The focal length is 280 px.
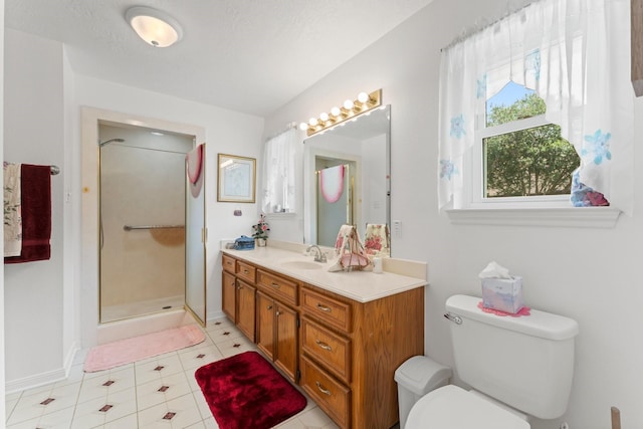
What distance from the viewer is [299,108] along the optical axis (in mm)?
2816

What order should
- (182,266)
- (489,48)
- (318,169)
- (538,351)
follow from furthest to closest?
(182,266) > (318,169) > (489,48) > (538,351)

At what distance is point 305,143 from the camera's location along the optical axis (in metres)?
2.73

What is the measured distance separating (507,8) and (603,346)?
4.93 ft

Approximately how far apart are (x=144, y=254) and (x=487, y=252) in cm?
384

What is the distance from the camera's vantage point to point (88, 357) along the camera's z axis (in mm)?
2340

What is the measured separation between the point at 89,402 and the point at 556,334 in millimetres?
2605

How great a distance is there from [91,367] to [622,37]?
361 cm

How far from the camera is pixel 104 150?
3.30 metres

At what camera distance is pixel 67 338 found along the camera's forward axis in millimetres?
2197

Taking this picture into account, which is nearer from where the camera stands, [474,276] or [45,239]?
[474,276]

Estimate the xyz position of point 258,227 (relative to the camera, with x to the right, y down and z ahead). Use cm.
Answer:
(-76, 16, 332)

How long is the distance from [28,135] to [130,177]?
1571 mm

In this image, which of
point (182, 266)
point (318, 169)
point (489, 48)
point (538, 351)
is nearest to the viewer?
point (538, 351)

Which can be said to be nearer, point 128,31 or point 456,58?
point 456,58

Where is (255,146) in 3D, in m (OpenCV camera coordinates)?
(-0.81, -0.84, 3.40)

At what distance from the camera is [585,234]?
1108 mm

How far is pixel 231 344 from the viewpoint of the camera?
8.38 ft

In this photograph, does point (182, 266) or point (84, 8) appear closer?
point (84, 8)

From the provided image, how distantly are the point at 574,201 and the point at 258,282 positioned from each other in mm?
2015

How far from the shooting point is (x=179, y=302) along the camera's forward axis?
359cm

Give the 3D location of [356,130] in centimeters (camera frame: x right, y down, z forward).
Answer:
(27, -66, 215)

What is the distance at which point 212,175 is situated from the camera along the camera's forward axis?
3.09 metres
